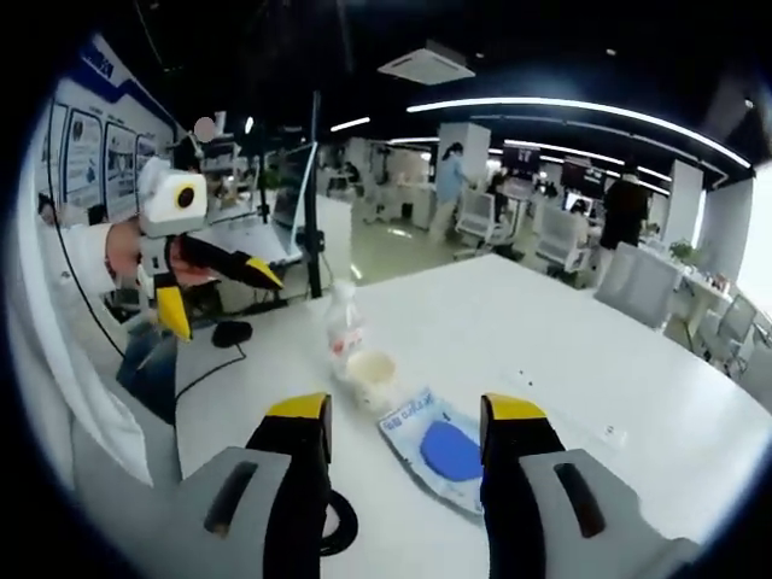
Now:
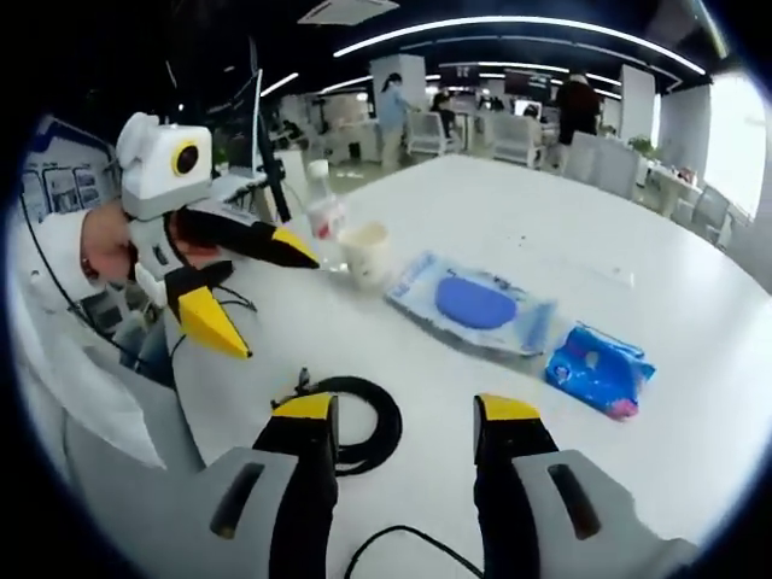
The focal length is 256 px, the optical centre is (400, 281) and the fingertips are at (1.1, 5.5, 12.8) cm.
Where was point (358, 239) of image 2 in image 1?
[365, 373]
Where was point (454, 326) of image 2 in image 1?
[427, 472]
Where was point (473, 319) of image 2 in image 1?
[446, 469]
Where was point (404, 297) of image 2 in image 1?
[394, 431]
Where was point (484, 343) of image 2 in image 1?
[445, 495]
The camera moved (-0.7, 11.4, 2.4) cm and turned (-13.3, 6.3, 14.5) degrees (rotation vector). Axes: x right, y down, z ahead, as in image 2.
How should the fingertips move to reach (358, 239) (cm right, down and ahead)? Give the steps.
Match in image 1: (365, 373)
Lens distortion: too large to triangulate
Estimated depth ≈ 34.8 cm
Right of the camera = (x - centre x) × depth / focal length = (358 - 400) × 34.8 / 256 = -5.7 cm
Down from the camera = (y - centre y) × depth / focal length = (239 - 281) × 34.8 / 256 = -5.7 cm
Offset = (right, down, depth) - fingertips = (-5.7, -5.7, 34.8) - (1.1, 5.5, 12.8) = (-6.8, -11.2, 22.0) cm
Is that point where the fingertips would close? no
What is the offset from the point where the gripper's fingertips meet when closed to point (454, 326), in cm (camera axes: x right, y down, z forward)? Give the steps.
Match in image 1: (427, 472)
Lens distortion: too large to triangulate
Estimated depth ≈ 28.6 cm
Right of the camera ≈ 6.2 cm
Down from the camera ≈ 5.2 cm
Offset = (right, down, depth) - fingertips = (6.2, 5.2, 28.6) - (1.1, 5.5, 12.8) = (5.1, -0.3, 15.8) cm
Is that point where the fingertips would close? no
